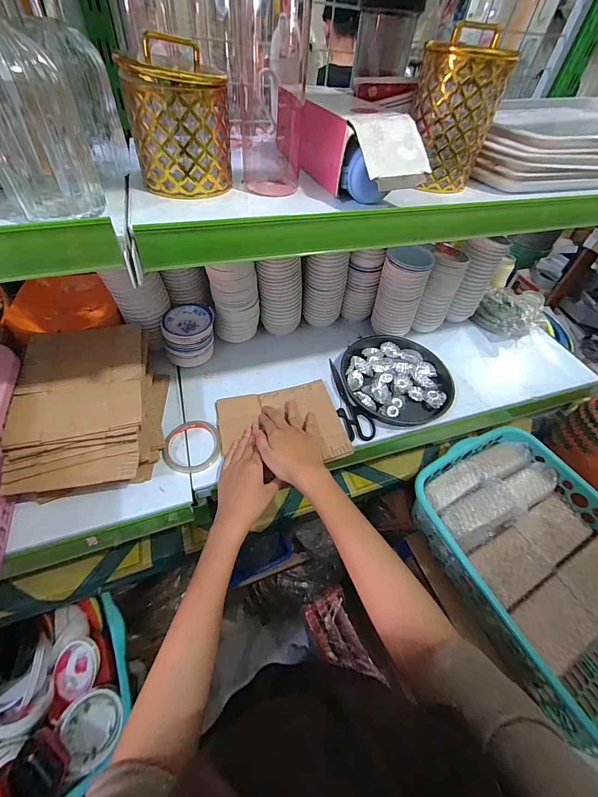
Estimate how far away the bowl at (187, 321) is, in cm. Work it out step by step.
Edge pixels: (161, 323), (213, 323)
Actual span ≈ 9.8 cm
Span in pixels = 213 - 161 = 52 px
Focal length ≈ 330 px
Distance from the camera = focal length · actual span / span in pixels = 330 · 9.8 / 52 = 62.2 cm
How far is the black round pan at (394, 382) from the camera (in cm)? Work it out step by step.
Edge pixels: (335, 380), (453, 380)
Actual span ≈ 23.7 cm
Span in pixels = 453 - 335 = 118 px
Distance from the camera = focal length · actual span / span in pixels = 330 · 23.7 / 118 = 66.3 cm
